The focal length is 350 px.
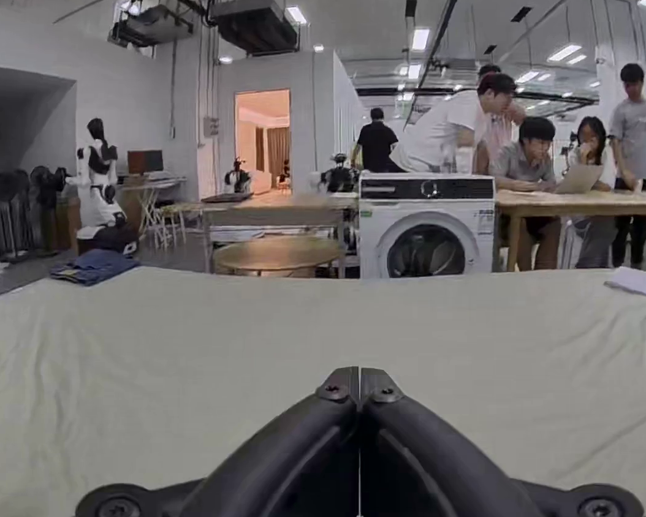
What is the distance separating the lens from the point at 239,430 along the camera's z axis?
1.357ft

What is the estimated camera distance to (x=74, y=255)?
11.871ft

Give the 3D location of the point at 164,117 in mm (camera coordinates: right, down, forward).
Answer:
(-2964, -2486, 5637)

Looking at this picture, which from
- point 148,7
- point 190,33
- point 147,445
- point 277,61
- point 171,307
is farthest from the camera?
point 277,61

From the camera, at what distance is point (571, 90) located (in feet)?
20.731

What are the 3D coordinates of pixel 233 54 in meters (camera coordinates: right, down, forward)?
(-1.906, -4.056, 6.104)

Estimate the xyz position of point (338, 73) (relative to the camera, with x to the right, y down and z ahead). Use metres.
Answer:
(0.253, -3.636, 6.225)

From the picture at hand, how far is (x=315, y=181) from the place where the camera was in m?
2.891

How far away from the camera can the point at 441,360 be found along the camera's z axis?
1.795 feet

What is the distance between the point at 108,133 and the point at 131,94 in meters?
0.878

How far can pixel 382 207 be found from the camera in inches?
55.39

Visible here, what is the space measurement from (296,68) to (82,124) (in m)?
3.866

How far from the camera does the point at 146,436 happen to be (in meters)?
0.386

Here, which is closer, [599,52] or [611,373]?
[611,373]

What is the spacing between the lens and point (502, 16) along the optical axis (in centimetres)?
645.4

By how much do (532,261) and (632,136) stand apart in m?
1.274

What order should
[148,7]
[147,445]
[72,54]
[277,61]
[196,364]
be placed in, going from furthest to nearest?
[277,61]
[148,7]
[72,54]
[196,364]
[147,445]

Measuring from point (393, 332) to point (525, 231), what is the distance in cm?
170.5

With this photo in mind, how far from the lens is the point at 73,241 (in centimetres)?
398.1

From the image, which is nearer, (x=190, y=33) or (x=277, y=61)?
(x=190, y=33)

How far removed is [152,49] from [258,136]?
109.96 inches

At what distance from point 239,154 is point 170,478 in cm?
690.9

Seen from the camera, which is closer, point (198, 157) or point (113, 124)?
point (113, 124)
